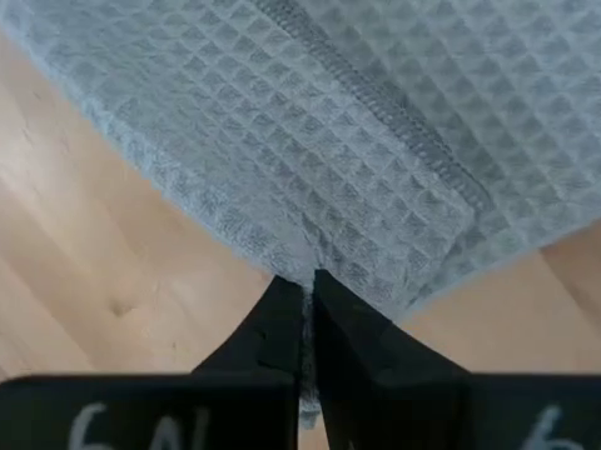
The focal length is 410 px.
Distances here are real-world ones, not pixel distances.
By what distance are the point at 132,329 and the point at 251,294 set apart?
0.257ft

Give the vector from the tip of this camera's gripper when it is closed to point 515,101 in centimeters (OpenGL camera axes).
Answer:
(5.6, 5.3, -0.7)

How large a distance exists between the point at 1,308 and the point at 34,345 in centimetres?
3.0

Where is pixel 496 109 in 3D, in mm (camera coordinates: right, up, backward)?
(55, 33, -119)

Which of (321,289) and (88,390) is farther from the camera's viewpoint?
(321,289)

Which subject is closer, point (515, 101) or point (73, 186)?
point (515, 101)

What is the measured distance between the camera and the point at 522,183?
0.122m

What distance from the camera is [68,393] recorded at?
0.108 feet

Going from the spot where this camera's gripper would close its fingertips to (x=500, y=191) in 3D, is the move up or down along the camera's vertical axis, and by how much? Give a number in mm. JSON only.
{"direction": "up", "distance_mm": 29}

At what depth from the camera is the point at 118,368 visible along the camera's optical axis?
22.3cm

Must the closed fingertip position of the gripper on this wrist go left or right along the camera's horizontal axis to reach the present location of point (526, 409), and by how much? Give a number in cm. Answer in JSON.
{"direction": "right", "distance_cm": 1.7}

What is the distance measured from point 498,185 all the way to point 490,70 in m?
0.033

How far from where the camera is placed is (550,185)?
12.1cm

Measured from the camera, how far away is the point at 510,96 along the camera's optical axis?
11.7 cm

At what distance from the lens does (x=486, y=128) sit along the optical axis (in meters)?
0.121

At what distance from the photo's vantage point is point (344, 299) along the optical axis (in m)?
0.087

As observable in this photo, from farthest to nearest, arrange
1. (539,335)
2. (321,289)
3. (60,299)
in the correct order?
1. (60,299)
2. (539,335)
3. (321,289)

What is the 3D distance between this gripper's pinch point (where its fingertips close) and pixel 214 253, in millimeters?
72

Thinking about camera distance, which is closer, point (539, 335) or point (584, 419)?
point (584, 419)

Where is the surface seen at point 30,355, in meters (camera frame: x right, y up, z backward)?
(-0.173, -0.084, -0.248)

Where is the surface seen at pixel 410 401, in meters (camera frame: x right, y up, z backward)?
(0.013, -0.022, -0.051)

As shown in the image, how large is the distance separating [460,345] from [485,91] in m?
0.089

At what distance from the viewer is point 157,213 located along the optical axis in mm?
171

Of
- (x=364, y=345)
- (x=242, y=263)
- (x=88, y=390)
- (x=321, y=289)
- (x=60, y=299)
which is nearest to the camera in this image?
(x=88, y=390)

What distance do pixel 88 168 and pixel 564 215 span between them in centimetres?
17.8

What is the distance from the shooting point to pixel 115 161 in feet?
0.549
